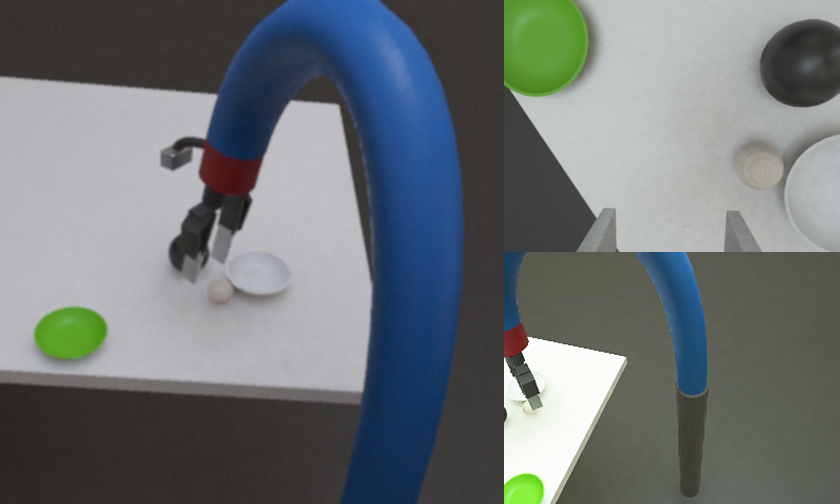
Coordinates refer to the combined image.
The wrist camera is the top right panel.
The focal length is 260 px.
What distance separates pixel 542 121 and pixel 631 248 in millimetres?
157

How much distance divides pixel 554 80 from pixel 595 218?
0.944 m

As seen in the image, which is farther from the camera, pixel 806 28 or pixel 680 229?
pixel 680 229

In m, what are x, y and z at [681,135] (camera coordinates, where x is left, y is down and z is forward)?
(-0.009, 0.009, 0.252)

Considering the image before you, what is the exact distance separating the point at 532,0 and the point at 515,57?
0.057 m

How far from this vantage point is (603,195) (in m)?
0.264

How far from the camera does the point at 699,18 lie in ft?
0.797

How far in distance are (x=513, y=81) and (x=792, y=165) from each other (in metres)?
0.274

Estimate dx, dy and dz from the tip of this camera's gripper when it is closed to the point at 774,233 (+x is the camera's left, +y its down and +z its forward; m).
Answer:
(-0.098, 0.047, 0.111)

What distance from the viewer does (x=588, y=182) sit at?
0.265 metres

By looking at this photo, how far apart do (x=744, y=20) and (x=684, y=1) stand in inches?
2.29

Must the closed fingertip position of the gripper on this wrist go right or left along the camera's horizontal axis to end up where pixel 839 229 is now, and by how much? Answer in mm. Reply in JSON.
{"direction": "right", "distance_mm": 151}

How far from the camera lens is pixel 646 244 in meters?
0.263

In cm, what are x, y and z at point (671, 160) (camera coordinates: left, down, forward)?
(0.1, 3.4, 25.5)

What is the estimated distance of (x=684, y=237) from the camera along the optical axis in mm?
258

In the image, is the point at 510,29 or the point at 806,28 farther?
the point at 510,29

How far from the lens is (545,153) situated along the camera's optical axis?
3.533 ft

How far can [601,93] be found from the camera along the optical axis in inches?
10.12

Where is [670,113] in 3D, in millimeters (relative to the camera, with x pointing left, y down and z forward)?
(2, -12, 252)

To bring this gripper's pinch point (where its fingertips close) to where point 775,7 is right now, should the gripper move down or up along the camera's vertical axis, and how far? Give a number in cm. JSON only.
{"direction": "up", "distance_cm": 16.1}

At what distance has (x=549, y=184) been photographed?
108.4 cm

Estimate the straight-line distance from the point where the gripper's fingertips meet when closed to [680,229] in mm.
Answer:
129

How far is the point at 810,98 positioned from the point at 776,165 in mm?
58

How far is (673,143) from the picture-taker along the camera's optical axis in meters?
0.253

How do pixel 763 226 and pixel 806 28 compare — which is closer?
pixel 806 28
